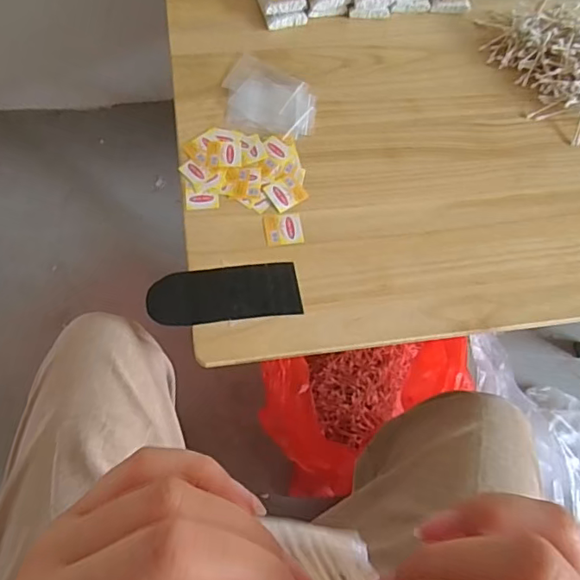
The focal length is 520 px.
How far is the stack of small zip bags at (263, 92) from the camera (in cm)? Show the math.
Endpoints: (227, 98), (315, 98)
Actual span: about 11.7 cm
Apparent span = 315 - 227 = 88 px
Distance = focal length * actual span / apparent span = 520 * 11.7 / 88 = 69.1 cm
